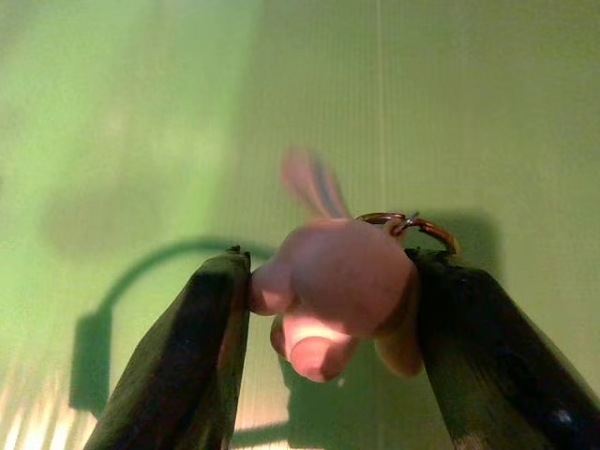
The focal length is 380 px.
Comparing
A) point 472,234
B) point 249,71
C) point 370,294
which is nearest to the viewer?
point 370,294

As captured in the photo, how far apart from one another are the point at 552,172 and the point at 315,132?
3.97 inches

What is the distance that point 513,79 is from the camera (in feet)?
0.587

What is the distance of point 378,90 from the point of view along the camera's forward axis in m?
0.179

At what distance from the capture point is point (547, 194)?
0.506ft

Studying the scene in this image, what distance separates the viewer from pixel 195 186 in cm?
16.2

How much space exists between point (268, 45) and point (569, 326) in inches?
7.02

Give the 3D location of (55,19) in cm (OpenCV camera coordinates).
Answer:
(-13.3, -11.0, 20.8)

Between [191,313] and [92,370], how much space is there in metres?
0.093

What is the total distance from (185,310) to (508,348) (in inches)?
2.22

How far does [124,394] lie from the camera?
2.39 inches

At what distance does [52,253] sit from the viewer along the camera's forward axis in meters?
0.153

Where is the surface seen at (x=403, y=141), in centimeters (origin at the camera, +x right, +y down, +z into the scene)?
(4.6, -3.5, 16.8)

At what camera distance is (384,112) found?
0.572 ft

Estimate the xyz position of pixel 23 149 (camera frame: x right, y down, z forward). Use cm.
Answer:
(-12.6, -3.3, 17.5)

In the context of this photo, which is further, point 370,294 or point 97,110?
point 97,110

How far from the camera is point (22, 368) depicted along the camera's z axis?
0.448 ft

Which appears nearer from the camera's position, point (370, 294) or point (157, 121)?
point (370, 294)

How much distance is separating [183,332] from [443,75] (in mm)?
170

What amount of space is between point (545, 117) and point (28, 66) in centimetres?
25.2

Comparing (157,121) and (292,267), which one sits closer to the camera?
(292,267)

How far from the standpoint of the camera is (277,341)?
97 mm

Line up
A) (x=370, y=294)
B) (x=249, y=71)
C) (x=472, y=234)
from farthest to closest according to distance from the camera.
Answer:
1. (x=249, y=71)
2. (x=472, y=234)
3. (x=370, y=294)
